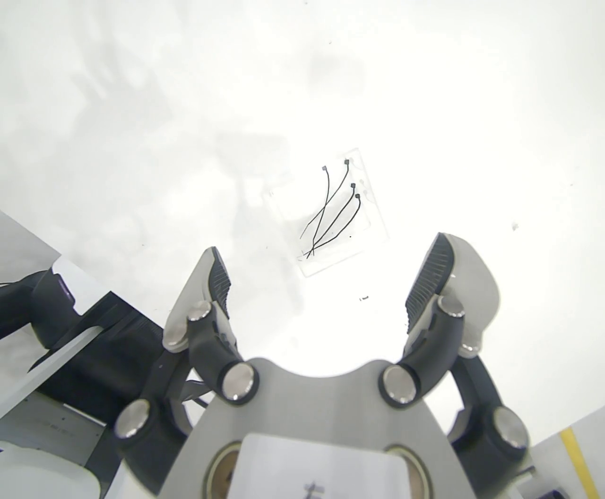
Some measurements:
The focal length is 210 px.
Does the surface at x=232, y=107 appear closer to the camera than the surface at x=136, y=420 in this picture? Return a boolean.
False
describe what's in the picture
An open two-finger gripper is over a bright white surface where some thin black zip-tie-like strips lie on a clear rectangular piece, with dark equipment at the lower left.
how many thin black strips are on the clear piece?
There are four thin black strips.
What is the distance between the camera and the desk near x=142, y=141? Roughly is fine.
~19 cm.
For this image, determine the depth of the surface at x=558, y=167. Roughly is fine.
~25 cm.
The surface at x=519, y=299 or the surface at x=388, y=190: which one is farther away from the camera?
The surface at x=519, y=299.
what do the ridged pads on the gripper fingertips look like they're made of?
They look like black rubber or a similar soft plastic.
